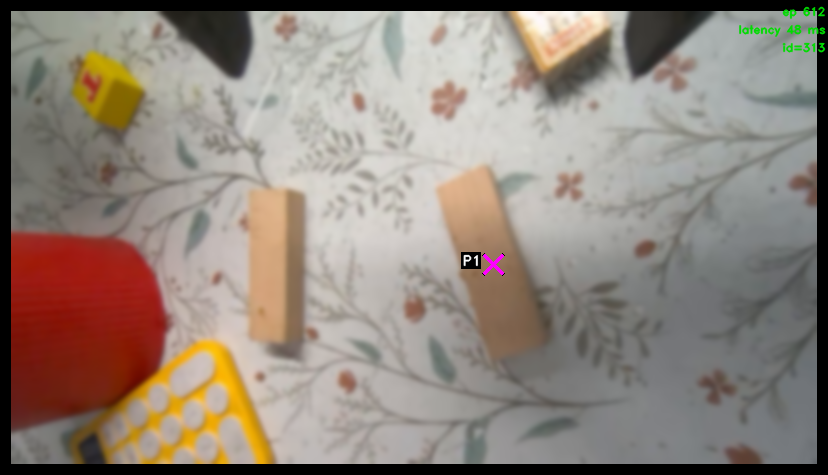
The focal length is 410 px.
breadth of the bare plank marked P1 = 2.8 cm
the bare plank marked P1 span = 7.5 cm
